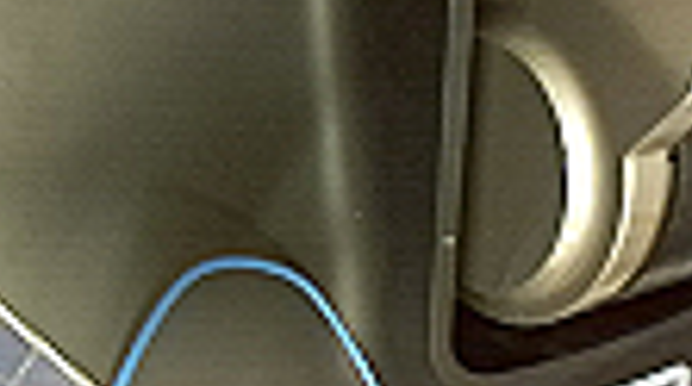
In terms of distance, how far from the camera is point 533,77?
0.191m

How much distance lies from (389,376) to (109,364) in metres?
0.125

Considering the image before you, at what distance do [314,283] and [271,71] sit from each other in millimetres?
89

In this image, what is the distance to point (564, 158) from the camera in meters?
0.184

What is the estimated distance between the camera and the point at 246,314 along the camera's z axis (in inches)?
8.75

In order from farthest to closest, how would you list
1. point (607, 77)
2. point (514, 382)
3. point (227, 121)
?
point (514, 382)
point (227, 121)
point (607, 77)

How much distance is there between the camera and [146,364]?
20.2 centimetres

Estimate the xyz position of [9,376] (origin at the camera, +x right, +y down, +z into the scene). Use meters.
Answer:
(-0.316, 0.172, 0.484)

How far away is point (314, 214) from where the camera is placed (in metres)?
0.232

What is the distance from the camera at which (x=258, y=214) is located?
0.722ft

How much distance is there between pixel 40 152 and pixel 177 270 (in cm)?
6.4

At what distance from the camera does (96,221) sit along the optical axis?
190 mm

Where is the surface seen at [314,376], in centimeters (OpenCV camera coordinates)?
(-1.4, 8.1, 24.2)

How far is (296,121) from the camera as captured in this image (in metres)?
0.222

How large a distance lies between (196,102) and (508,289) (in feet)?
0.442

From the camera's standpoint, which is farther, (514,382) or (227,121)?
(514,382)

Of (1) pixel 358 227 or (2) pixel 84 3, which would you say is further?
(1) pixel 358 227

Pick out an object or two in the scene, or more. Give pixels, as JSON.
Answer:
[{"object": "blue cable", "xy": [240, 264]}]
